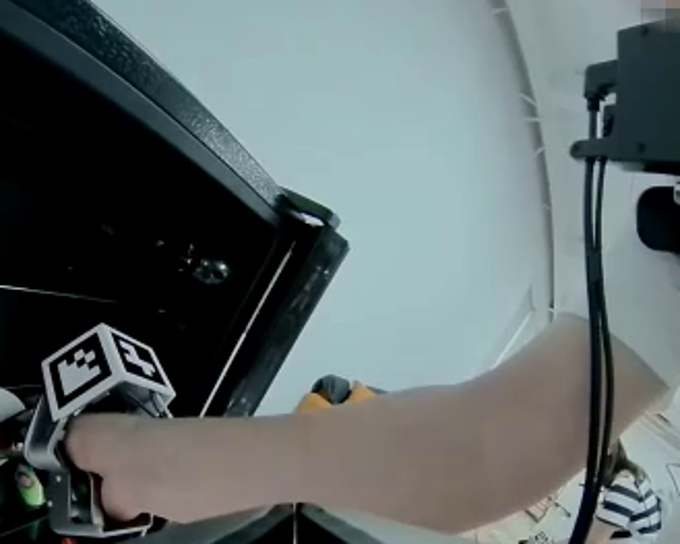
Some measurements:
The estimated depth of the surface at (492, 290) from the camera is eight feet.
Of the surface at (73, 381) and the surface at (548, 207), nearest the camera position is the surface at (73, 381).
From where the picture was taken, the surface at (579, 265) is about ten feet away.
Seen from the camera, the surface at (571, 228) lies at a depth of nine feet.
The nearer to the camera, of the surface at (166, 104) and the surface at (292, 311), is the surface at (166, 104).
